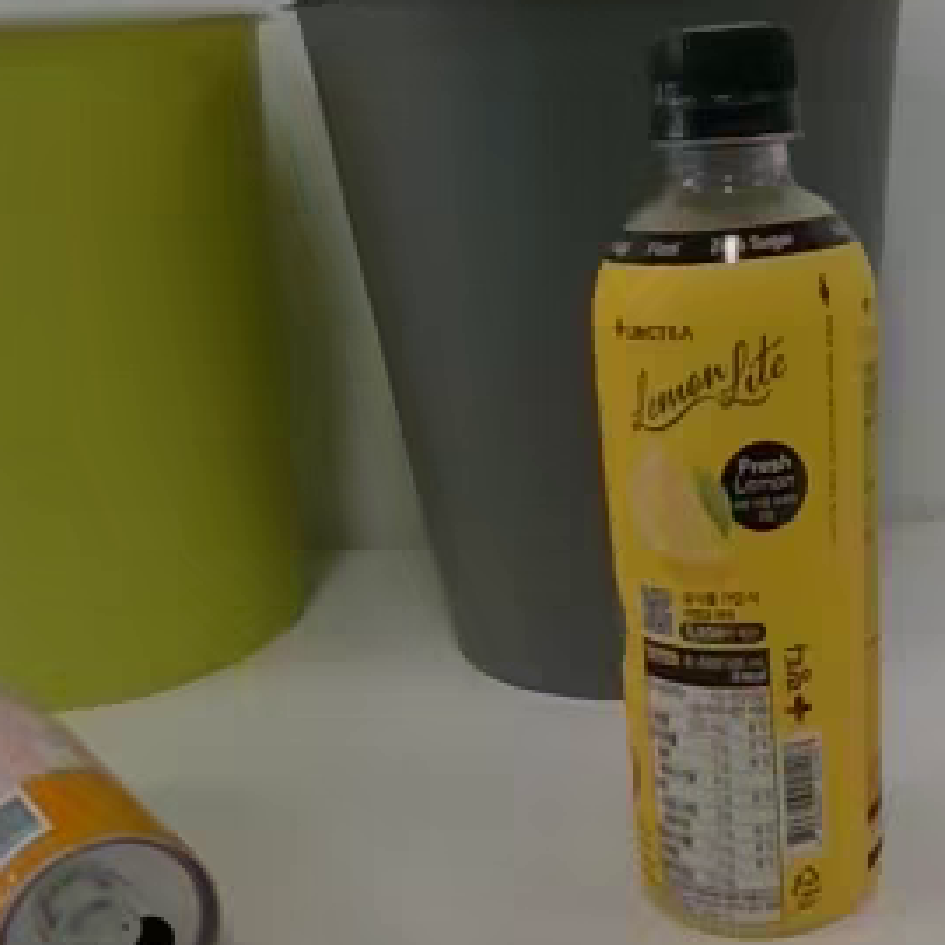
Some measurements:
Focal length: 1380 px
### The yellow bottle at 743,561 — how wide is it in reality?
61 mm

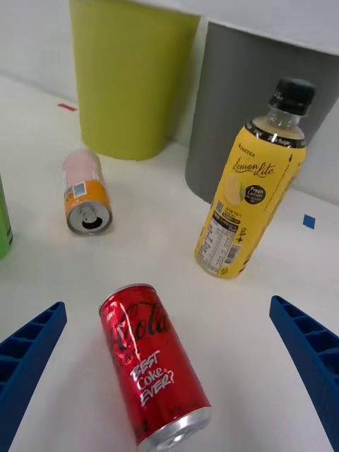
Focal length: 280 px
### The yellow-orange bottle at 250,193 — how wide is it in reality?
59 mm

